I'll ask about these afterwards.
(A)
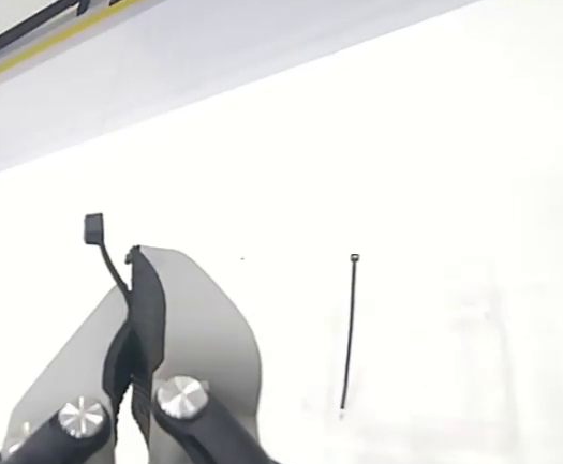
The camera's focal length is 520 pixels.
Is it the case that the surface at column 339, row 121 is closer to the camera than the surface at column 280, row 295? No.
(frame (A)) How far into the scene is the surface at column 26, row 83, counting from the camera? Approx. 2.154 m.
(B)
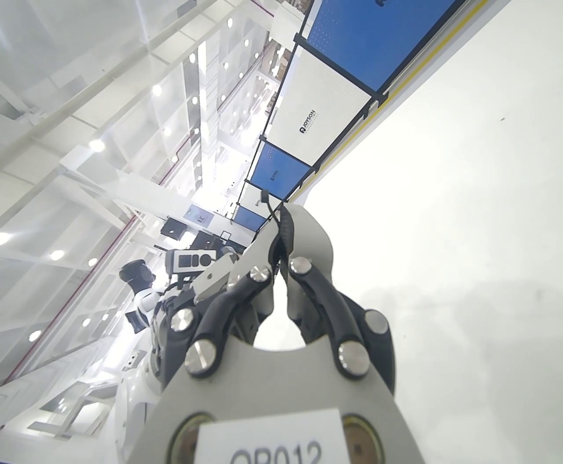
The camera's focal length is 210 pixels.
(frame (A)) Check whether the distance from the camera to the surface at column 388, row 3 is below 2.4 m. Yes.
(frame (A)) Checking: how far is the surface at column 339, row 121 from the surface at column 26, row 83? Approx. 2.194 m.
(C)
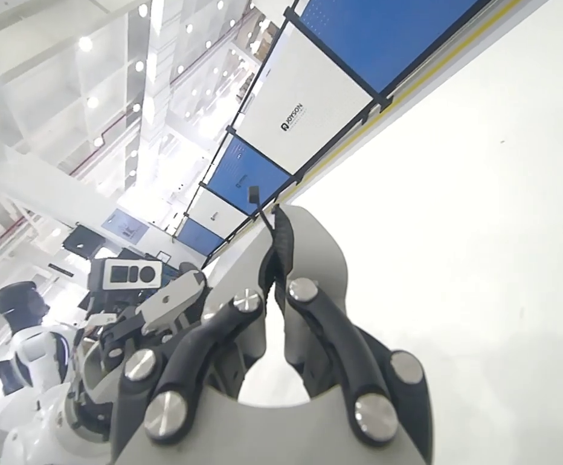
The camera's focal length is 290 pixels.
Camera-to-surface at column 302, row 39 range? Approx. 2.126 m.
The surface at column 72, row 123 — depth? Approx. 6.737 m.
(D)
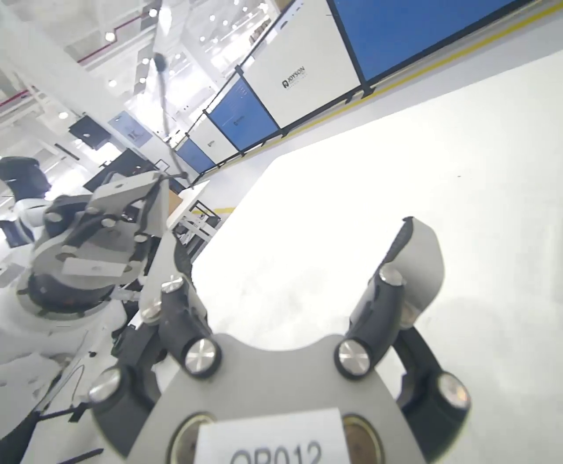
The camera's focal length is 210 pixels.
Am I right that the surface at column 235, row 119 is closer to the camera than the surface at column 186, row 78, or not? Yes.
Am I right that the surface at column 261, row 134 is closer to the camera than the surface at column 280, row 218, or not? No.
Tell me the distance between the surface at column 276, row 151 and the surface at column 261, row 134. Approx. 0.780 m.
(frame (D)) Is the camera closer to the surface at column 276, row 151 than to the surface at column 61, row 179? Yes.
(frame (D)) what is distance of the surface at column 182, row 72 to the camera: Approx. 5.223 m.
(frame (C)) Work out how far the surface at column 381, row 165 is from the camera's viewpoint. Approx. 0.453 m.
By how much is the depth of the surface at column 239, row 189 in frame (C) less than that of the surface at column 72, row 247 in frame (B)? 2.507 m.
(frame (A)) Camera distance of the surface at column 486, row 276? Approx. 0.337 m.
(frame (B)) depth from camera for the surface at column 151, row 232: Approx. 7.688 m.
